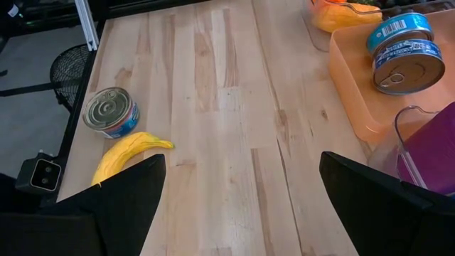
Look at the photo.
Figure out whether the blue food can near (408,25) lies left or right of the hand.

Right.

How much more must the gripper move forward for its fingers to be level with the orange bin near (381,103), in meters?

0.268 m.

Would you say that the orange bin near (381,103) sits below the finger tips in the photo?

No.

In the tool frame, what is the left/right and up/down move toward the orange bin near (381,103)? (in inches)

Right 9.5 in / down 1.6 in.

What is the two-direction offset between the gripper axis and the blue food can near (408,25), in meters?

Right 0.257 m / up 0.075 m.

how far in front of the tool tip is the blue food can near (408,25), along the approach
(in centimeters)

27.2 cm.

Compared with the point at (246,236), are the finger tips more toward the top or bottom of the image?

Top.

